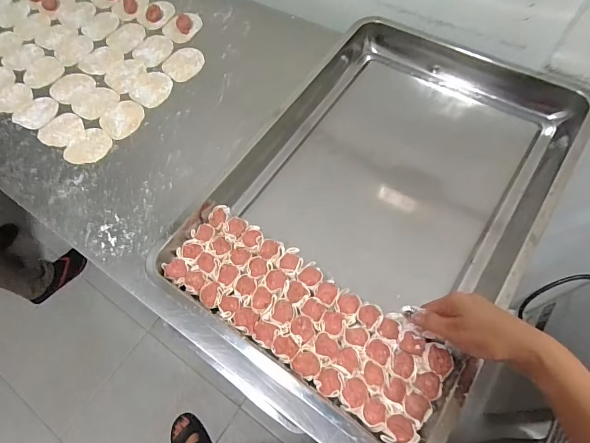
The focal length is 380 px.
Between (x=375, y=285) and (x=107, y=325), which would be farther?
(x=107, y=325)

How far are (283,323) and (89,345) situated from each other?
1090mm

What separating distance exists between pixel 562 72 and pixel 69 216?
0.780 m

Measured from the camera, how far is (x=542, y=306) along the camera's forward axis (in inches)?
37.98

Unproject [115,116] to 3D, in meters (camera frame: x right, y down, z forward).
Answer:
(-0.315, -0.184, 0.646)

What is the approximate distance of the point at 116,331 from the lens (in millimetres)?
1257

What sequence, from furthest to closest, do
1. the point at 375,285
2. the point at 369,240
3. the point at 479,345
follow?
1. the point at 369,240
2. the point at 375,285
3. the point at 479,345

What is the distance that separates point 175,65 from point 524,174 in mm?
608

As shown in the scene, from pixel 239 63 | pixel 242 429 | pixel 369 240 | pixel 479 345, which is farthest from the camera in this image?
pixel 242 429

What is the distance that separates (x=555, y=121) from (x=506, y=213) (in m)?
0.182

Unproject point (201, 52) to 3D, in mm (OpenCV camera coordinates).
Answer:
(-181, -322, 722)

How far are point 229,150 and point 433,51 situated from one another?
1.288ft

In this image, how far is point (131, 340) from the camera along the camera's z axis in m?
1.246

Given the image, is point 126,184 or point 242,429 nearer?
point 126,184

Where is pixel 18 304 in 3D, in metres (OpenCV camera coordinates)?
(-0.981, 0.295, 1.273)

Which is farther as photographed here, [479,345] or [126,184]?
[126,184]

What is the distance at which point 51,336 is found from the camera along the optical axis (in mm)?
1261

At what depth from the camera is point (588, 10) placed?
0.557 m

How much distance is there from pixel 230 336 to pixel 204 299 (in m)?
0.063

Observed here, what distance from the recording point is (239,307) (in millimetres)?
470

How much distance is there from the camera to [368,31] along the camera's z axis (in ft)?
2.276

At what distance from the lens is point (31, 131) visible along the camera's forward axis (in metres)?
0.631

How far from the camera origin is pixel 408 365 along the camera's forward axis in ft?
1.426
